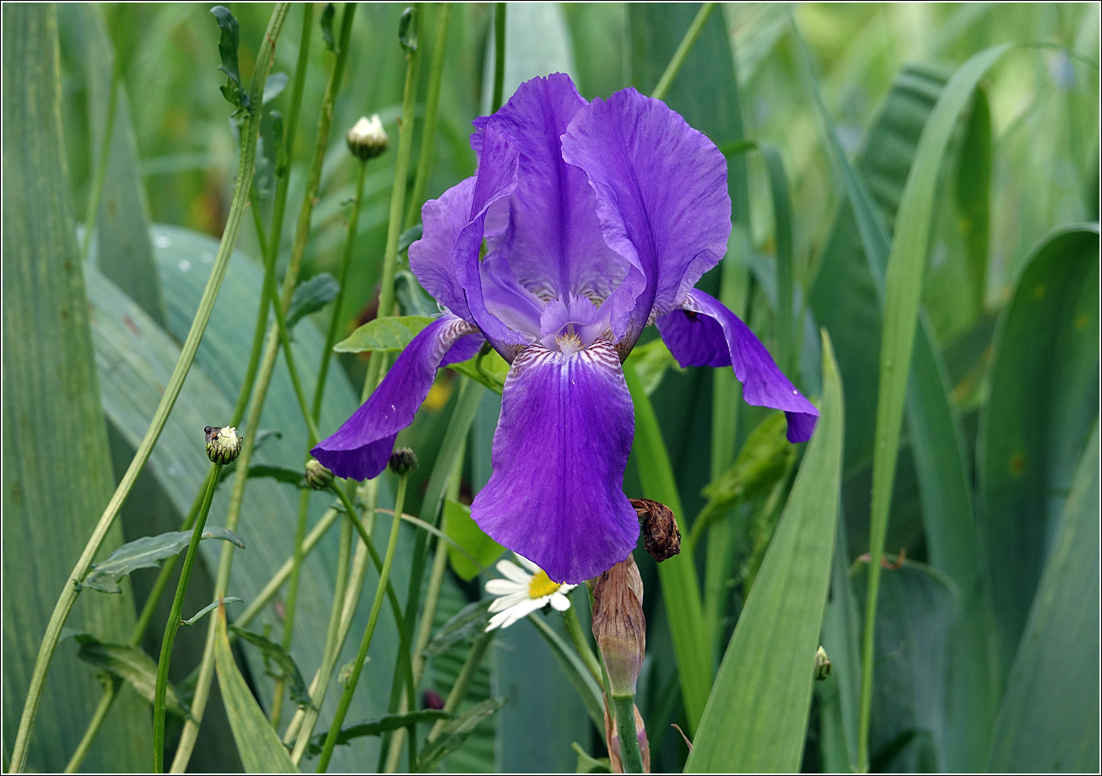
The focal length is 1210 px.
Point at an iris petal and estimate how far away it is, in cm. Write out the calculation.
Position in the image: (564, 463)
Edge pixels: (559, 580), (565, 355)
Size in the image = sqrt((565 - 559)^2 + (580 - 355)^2) = 225 px
Actual size: about 5.3 cm
Depth = focal length * actual size / size in the image = 1210 * 5.3 / 225 = 28.5 cm
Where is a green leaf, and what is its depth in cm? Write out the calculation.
Position in the image: (147, 556)
Edge pixels: (83, 579), (230, 530)
Size in the image = sqrt((230 - 83)^2 + (579 - 530)^2) = 155 px
Actual size: about 4.0 cm
Depth = focal length * actual size / size in the image = 1210 * 4.0 / 155 = 31.2 cm
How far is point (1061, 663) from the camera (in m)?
0.450
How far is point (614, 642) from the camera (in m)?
0.301
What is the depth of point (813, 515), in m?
0.312
